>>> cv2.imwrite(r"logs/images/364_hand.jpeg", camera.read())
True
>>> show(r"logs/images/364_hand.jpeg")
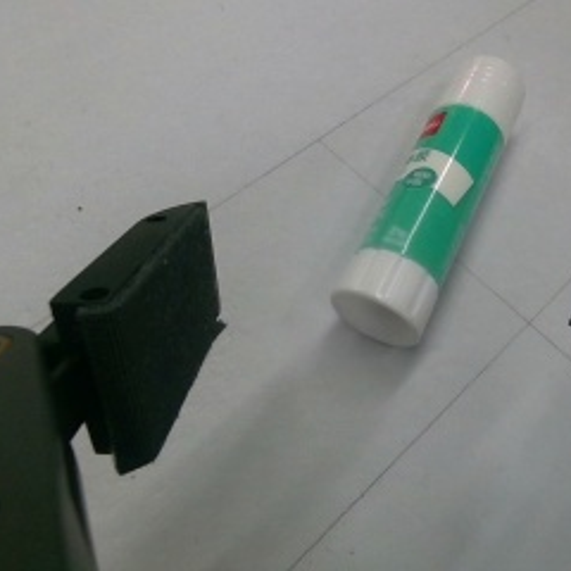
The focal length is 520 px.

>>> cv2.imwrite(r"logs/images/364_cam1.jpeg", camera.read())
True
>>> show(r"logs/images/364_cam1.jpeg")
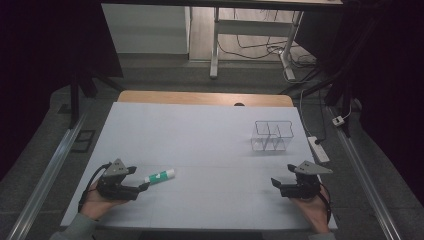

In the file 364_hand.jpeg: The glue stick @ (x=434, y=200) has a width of 2.3 cm.
